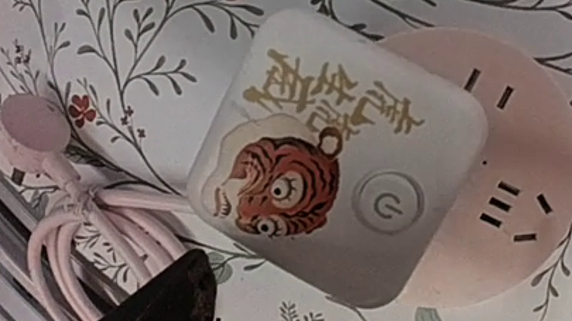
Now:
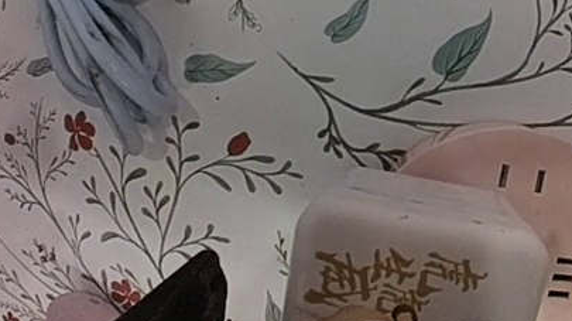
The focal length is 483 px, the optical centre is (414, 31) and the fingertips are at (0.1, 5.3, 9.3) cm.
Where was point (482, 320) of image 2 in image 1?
[404, 169]
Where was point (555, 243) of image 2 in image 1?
[502, 167]
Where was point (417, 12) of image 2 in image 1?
out of view
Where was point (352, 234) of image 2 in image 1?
[309, 44]
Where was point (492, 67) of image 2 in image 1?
out of view
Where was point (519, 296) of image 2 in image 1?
[448, 155]
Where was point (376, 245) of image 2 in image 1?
[327, 58]
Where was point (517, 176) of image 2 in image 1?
[485, 84]
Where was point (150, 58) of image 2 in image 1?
out of view
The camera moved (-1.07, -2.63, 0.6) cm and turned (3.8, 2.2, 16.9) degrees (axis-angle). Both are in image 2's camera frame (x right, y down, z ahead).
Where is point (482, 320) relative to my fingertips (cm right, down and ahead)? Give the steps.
Match in image 1: (404, 169)
Lens distortion: too large to triangulate
Depth by eye ≈ 9.0 cm
Right of the camera ≈ 1.5 cm
Down from the camera ≈ 6.2 cm
From the fingertips = (right, down, depth) - fingertips = (1.5, 6.2, 9.0) - (0.1, 5.3, 9.3) = (1.4, 0.9, -0.3) cm
Between the fingers? yes
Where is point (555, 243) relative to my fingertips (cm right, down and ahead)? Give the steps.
Match in image 1: (502, 167)
Lens distortion: too large to triangulate
Depth by eye ≈ 14.9 cm
Right of the camera ≈ 4.8 cm
Down from the camera ≈ 7.2 cm
From the fingertips = (right, down, depth) - fingertips = (4.8, 7.2, 14.9) - (0.1, 5.3, 9.3) = (4.7, 1.9, 5.6) cm
Between the fingers? no
